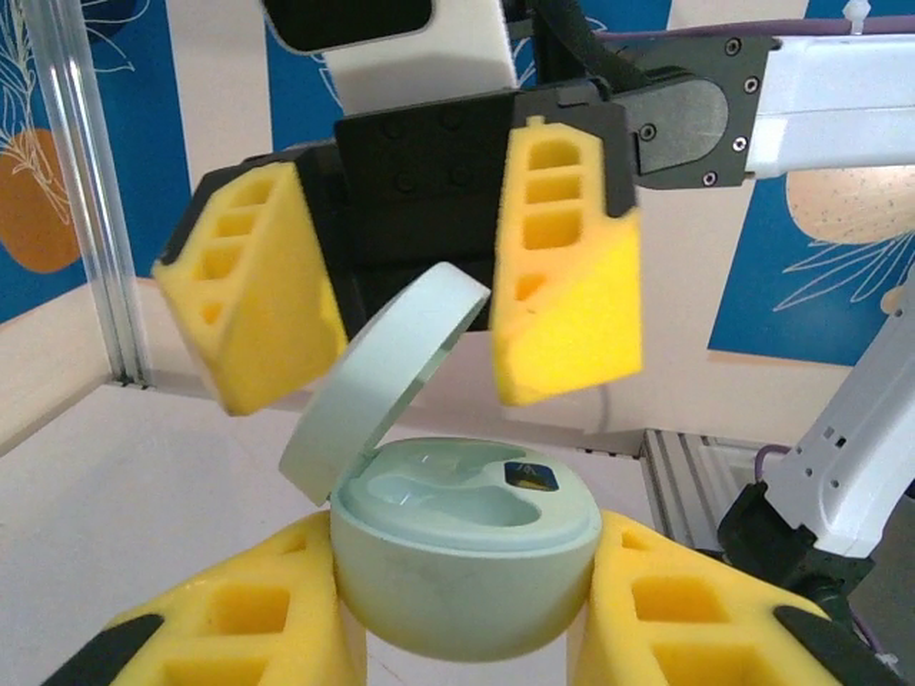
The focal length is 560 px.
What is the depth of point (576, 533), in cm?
7.5
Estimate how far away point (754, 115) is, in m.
0.22
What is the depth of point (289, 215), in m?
0.14
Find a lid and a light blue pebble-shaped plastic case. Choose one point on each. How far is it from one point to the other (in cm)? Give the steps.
Lid: at (402, 346), depth ~ 7.4 cm
Light blue pebble-shaped plastic case: at (465, 539), depth ~ 6.9 cm
Offset across the image ~ 2.5 cm
Depth offset = 7.4 - 6.9 = 0.5 cm
Straight-line distance = sqrt(offset across the image**2 + depth offset**2) = sqrt(2.5**2 + 0.5**2) = 2.5 cm
